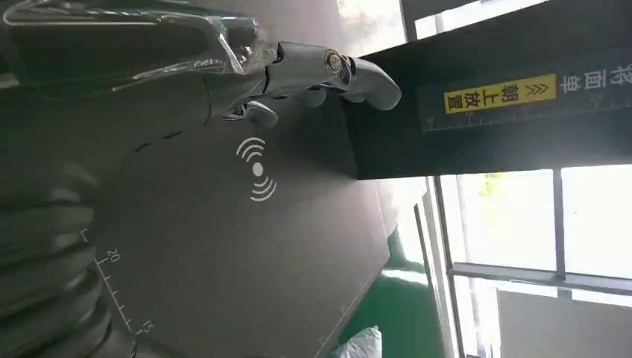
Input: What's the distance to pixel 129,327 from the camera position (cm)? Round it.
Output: That's 16 centimeters.
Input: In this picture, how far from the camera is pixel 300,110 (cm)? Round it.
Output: Somewhere near 33 centimeters.
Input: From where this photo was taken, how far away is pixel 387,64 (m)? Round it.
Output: The camera is 0.36 meters from pixel 387,64.
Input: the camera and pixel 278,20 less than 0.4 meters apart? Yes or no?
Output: Yes.
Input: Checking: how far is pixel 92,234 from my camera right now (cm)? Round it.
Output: I'd say 15 centimeters.
